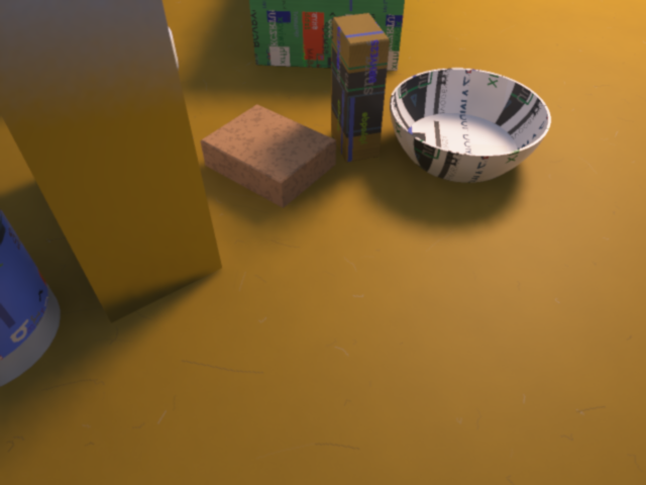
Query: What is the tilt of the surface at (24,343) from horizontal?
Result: 89°.
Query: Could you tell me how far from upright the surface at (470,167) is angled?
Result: 19°.
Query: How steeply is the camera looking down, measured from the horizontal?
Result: 47°.
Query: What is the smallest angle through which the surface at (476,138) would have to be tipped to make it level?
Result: 0°.
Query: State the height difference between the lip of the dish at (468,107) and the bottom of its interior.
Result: 27 mm.
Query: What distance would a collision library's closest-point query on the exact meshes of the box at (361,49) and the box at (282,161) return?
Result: 7 mm.
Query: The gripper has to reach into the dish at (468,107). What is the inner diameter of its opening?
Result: 94 mm.
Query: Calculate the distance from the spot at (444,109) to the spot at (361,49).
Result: 106 mm.
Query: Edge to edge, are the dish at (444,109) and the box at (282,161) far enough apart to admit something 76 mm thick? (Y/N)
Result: N.
